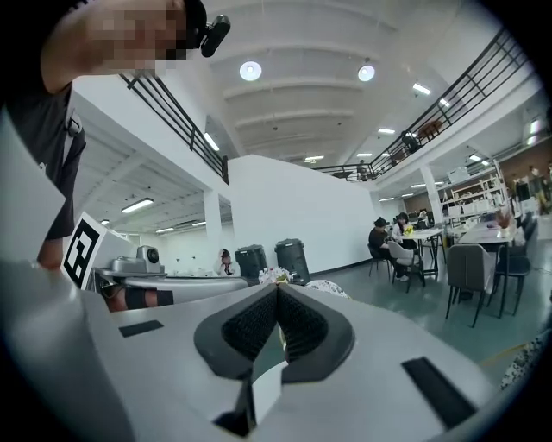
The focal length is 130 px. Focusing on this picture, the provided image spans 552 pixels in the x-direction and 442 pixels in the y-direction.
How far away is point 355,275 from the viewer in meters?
2.543

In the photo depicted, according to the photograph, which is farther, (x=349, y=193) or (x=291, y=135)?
(x=291, y=135)

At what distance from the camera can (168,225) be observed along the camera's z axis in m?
4.750

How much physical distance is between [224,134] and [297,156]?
4.962 meters

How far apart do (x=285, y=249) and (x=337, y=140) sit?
723.0 cm

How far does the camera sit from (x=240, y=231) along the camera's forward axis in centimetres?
314.8

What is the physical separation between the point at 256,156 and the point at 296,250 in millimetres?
2763

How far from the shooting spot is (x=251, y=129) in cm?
508.6

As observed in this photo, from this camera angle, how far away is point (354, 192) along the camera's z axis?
3.400 meters

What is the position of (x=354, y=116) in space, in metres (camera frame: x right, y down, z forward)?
(3.672, -4.908, 4.672)

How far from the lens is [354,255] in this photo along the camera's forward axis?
309.7 centimetres

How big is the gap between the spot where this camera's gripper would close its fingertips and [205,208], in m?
2.754

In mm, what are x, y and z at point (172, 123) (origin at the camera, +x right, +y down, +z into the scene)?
(-1722, -1585, 1519)

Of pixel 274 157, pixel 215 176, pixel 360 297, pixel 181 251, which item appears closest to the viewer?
pixel 360 297

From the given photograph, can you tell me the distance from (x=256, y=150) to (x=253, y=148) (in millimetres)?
281

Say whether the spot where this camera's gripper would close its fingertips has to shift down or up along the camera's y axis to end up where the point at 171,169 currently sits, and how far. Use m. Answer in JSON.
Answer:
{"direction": "up", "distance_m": 0.772}

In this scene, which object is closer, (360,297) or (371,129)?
(360,297)

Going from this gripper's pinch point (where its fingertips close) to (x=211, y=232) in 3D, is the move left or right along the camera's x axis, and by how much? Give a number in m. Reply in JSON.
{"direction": "left", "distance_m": 1.265}

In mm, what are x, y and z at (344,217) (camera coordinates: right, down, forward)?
(1814, -60, 3251)

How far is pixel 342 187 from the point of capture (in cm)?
338.9

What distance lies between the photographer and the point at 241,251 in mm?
2401

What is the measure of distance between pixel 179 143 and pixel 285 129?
207.62 inches

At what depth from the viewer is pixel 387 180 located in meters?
4.103

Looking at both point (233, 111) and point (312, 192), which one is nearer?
point (312, 192)

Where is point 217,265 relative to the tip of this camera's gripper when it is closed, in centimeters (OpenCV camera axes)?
(-95.1, 69.6, 183.7)

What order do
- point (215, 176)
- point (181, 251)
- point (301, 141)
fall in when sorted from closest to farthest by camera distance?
point (215, 176)
point (181, 251)
point (301, 141)

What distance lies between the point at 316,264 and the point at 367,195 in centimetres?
256.4
